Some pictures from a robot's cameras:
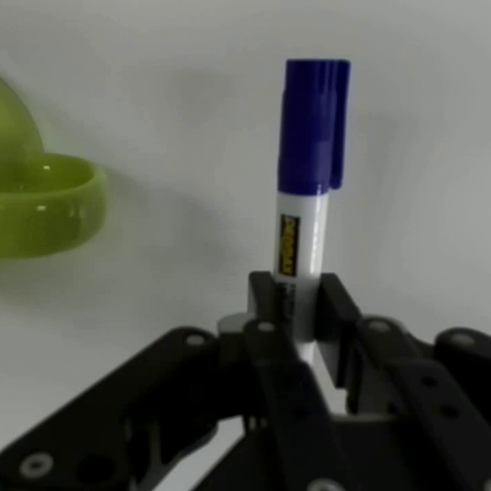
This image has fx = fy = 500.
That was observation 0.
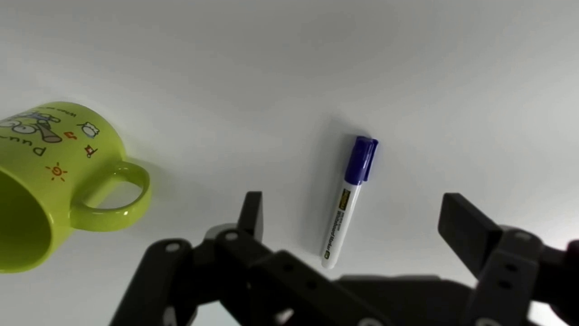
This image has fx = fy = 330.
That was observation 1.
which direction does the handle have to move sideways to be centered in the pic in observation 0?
Right.
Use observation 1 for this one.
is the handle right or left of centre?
Left.
